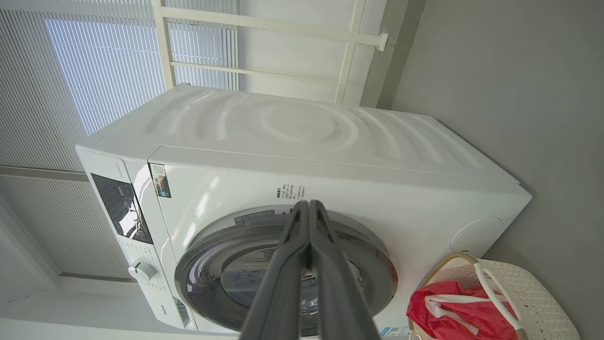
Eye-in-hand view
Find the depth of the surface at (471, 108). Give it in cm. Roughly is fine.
62 centimeters

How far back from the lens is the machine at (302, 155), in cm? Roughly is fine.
44 centimeters

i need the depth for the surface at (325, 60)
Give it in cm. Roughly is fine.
116 centimeters

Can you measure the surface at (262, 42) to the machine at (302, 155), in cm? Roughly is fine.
93 centimeters

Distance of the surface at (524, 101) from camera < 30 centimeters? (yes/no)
no

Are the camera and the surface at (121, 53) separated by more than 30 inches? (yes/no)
yes

